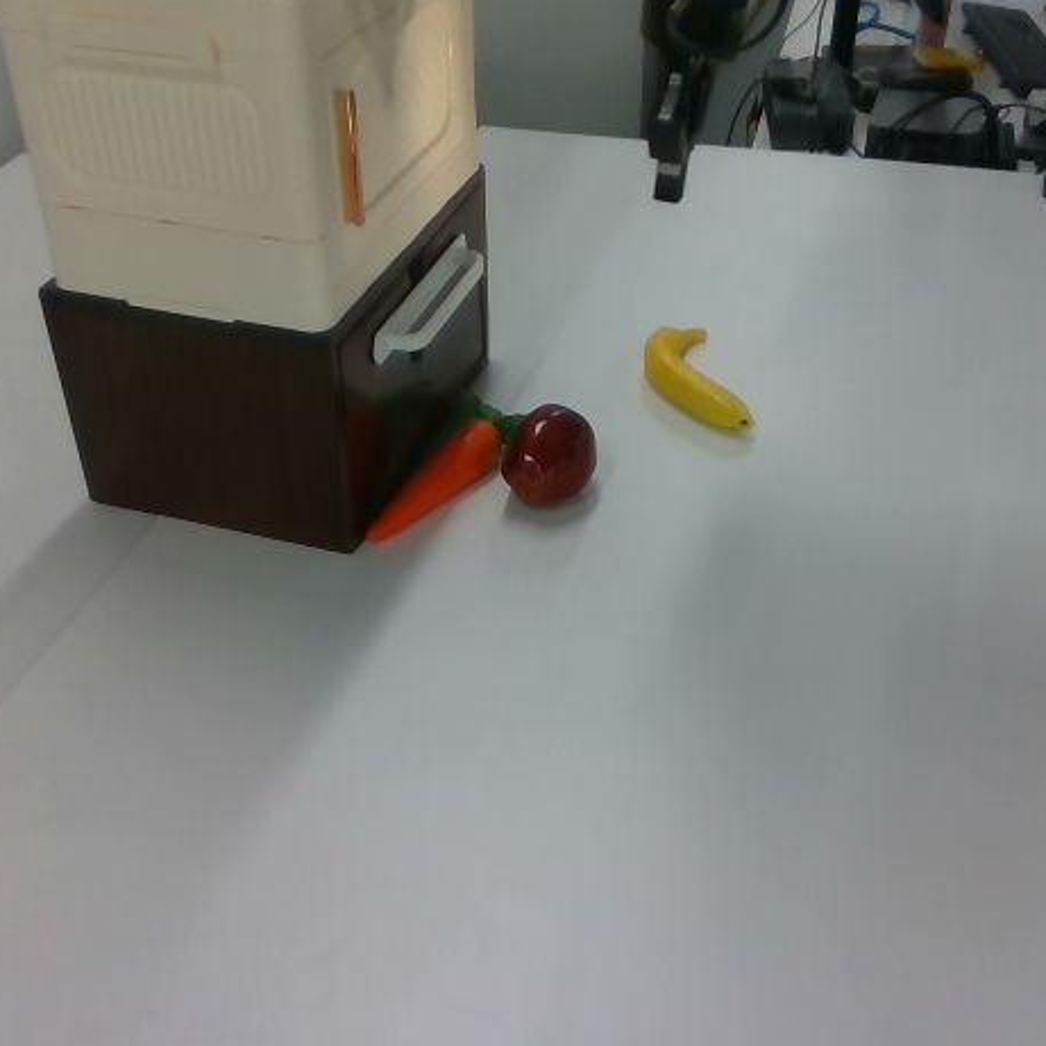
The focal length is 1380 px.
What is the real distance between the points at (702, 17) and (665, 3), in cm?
2.8
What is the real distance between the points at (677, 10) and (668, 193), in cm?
15.3
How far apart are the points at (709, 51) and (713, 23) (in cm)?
2.0
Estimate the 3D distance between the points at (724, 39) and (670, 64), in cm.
4.1
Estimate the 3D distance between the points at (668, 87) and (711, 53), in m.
0.04
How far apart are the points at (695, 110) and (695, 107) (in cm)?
0.2
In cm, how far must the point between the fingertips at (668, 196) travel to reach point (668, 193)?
1.7
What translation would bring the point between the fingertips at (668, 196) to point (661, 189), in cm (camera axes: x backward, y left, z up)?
1.7, 0.8, 0.2
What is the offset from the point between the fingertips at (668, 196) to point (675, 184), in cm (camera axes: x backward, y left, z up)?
2.4, -0.2, 0.4
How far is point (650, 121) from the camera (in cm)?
100.5
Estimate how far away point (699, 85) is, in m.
1.02
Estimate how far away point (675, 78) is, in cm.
100.4
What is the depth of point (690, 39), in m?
0.98
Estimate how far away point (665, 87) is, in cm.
100.6
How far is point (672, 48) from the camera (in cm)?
99.1
